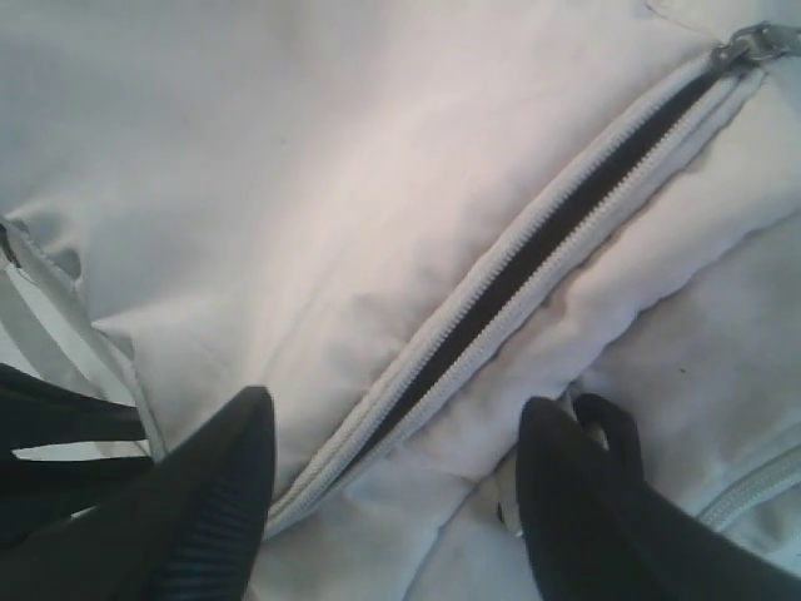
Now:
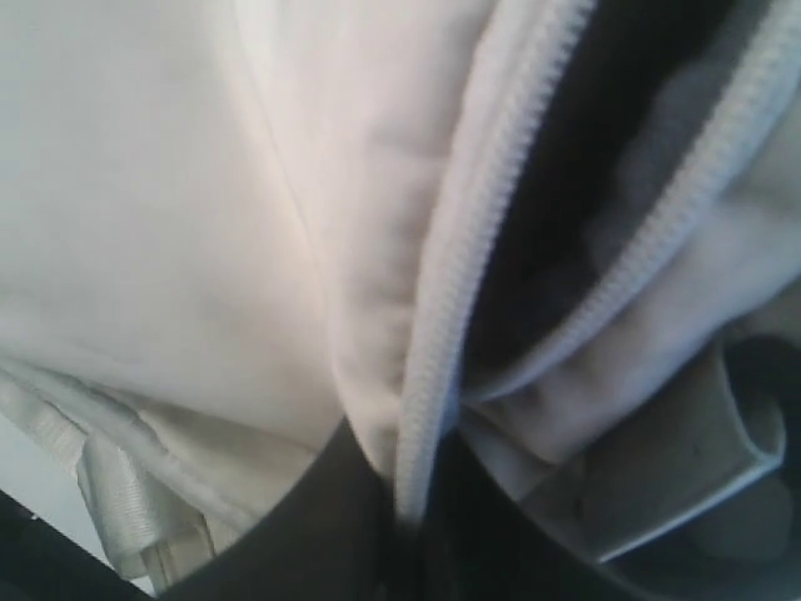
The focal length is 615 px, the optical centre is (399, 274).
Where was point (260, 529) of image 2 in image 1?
on the gripper
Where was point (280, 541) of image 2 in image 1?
on the gripper
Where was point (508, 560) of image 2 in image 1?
on the gripper
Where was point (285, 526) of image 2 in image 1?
on the gripper
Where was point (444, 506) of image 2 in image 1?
on the gripper
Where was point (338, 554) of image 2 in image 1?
on the gripper
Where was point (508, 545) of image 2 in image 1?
on the gripper
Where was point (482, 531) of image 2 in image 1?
on the gripper
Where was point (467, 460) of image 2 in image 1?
on the gripper
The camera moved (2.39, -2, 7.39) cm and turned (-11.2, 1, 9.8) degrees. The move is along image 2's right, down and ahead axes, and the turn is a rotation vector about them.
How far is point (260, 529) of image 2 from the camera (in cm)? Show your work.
Match in image 1: it moves with the camera, so can't triangulate
Estimated depth ≈ 7.3 cm
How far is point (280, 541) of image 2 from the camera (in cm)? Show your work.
Match in image 1: it moves with the camera, so can't triangulate
Estimated depth ≈ 7.0 cm
